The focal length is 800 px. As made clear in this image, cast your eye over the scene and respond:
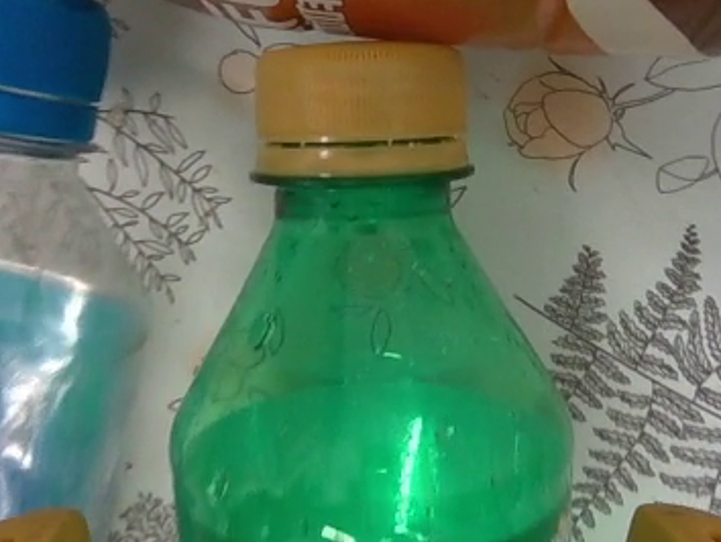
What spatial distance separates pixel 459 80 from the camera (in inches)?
4.29

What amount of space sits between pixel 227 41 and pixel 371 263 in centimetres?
5.9

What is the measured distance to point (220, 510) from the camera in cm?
10.5

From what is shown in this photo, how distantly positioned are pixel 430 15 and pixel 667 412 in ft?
0.319

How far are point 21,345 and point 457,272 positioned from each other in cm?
6.3

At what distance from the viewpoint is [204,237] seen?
15.2 cm

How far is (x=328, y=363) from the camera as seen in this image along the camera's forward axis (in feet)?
0.346

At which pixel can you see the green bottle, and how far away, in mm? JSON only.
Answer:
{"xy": [375, 441], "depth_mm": 102}

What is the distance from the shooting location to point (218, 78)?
0.477ft

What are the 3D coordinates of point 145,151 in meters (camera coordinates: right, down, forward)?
(-0.040, -0.022, 0.149)

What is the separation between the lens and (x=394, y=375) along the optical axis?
0.105 meters

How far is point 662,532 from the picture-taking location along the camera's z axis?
3.28 inches

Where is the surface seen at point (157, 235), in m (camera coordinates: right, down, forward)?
(-0.039, -0.007, 0.152)

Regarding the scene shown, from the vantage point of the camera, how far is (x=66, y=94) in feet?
0.376

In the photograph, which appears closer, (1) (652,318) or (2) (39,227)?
(2) (39,227)

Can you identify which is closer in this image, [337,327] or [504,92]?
[337,327]

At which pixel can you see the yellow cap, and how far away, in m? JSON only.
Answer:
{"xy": [363, 104], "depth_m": 0.103}

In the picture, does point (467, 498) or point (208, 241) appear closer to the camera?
point (467, 498)

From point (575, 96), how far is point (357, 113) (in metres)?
0.058
